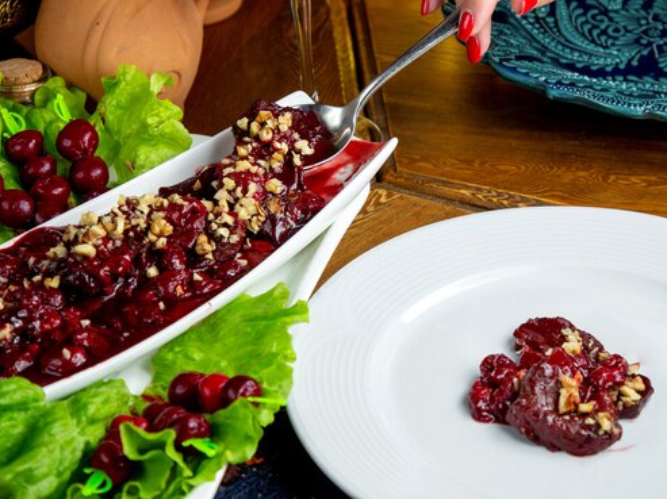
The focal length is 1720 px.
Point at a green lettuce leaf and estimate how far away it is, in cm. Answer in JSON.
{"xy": [240, 346], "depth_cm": 92.2}
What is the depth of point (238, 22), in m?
1.336
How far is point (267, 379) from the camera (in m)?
0.896
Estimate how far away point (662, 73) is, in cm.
118.8
